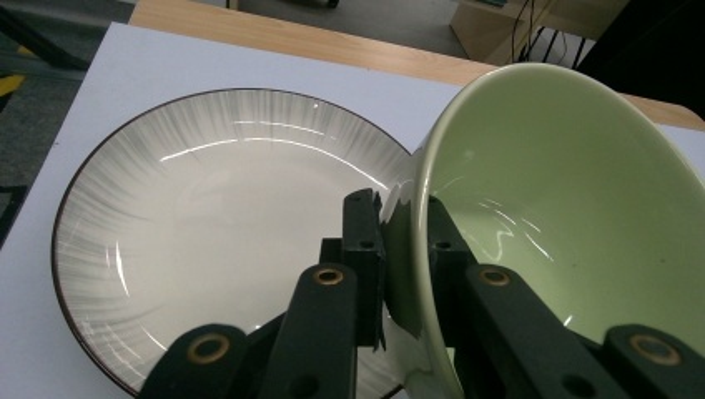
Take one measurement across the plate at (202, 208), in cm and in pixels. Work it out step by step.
True size ~ 16.8 cm
Edge pixels: (83, 348), (308, 96)
Apparent size = sqrt((308 - 83)**2 + (348 - 96)**2) = 338 px
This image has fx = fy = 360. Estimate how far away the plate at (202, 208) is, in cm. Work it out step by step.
Distance from the camera = focal length * true size / apparent size = 360 * 16.8 / 338 = 17.9 cm
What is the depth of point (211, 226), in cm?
18.4
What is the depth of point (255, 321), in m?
0.162
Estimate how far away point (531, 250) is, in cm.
14.4
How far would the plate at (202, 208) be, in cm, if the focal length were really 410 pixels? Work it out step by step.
Distance from the camera = focal length * true size / apparent size = 410 * 16.8 / 338 = 20.4 cm
